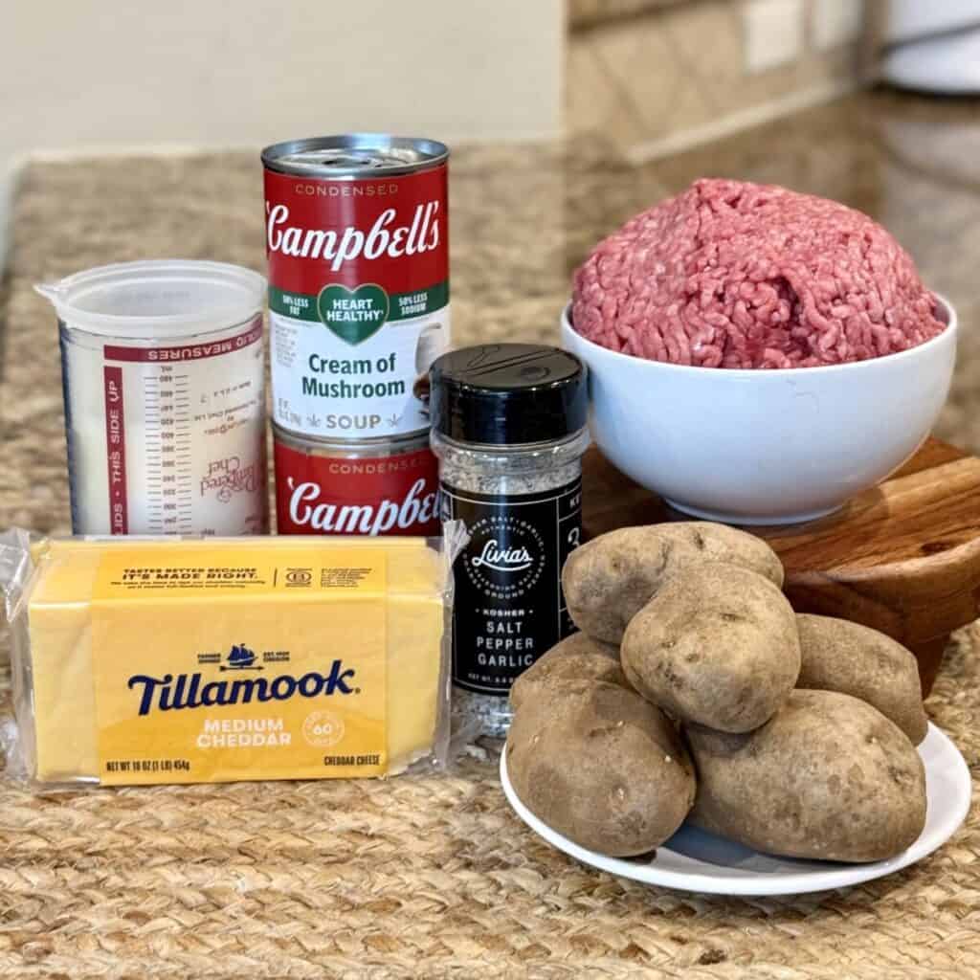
Q: Would you say the block of cheddar cheese lies more than 130 cm from where the camera is? Return a boolean.
A: False
Q: What is the depth value of the campbell's soup can at x=356, y=280, in centimetres?
A: 85.9
Q: What's the range from the camera to the spice jar, in centimetres?
A: 84.4
Q: Estimate depth: the plastic measuring cup. Give it in centimetres.
A: 86.8
Q: Tell me the distance between the campbell's soup can at x=356, y=280 and the raw ground beef at x=751, y=282. Give it in centimetres.
A: 14.2
Q: Give the depth of the raw ground beef relative to the camera. Give it in centimetres.
A: 86.5
Q: Need depth of the white ceramic bowl from the camera. Give it in centimetres.
A: 85.7
